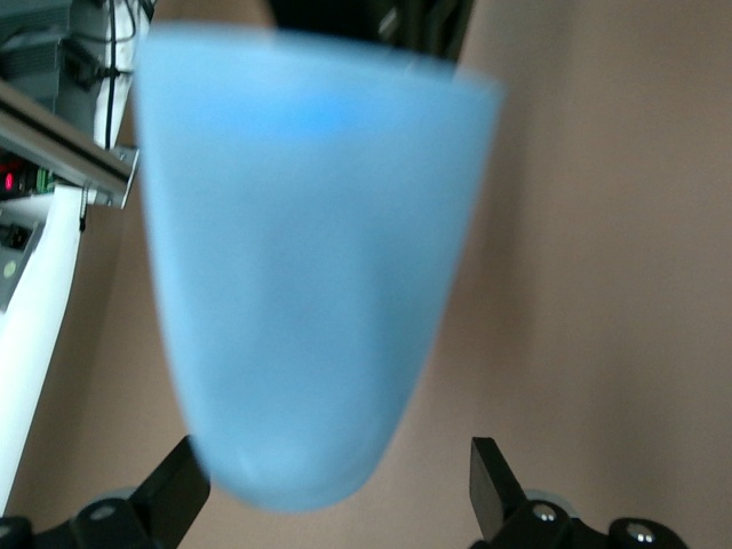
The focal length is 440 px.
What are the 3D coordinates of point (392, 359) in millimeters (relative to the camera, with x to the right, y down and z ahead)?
(8, 29, 160)

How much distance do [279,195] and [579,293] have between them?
1.247ft

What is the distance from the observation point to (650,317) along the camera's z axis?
0.424 meters

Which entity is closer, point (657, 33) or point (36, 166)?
point (657, 33)

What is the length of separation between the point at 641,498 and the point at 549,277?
216 mm

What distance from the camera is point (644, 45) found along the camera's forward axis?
0.465 metres

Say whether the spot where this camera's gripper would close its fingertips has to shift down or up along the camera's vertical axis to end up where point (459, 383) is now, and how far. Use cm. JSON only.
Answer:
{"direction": "down", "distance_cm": 4.1}

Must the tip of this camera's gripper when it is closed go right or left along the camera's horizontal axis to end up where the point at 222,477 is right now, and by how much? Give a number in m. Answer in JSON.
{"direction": "left", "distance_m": 0.040}

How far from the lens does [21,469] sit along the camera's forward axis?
1.575 feet

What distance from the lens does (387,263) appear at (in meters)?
0.152

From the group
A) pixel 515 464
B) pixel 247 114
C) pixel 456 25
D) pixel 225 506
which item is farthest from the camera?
pixel 225 506

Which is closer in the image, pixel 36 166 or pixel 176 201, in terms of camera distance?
pixel 176 201

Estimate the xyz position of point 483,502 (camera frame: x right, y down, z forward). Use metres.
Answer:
(0.034, 0.066, 0.131)

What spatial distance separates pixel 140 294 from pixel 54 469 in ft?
0.678

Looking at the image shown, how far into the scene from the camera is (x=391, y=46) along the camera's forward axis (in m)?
0.196

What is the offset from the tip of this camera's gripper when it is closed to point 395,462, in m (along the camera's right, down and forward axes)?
(0.035, 0.117, 0.267)

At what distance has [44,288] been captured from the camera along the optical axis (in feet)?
1.705

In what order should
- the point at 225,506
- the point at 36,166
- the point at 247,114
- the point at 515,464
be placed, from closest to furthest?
the point at 247,114
the point at 515,464
the point at 225,506
the point at 36,166

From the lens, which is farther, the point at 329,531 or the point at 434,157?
the point at 329,531

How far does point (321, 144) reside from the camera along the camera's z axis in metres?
0.136

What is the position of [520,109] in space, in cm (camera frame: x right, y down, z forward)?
(16.2, -18.3, 47.3)

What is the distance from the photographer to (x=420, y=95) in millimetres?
141

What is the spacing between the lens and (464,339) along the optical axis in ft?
1.455

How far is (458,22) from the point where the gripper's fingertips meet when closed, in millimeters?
225

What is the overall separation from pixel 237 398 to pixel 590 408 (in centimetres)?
37.9

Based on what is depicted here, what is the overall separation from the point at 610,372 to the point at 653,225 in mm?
152

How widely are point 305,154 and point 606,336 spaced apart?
0.393 m
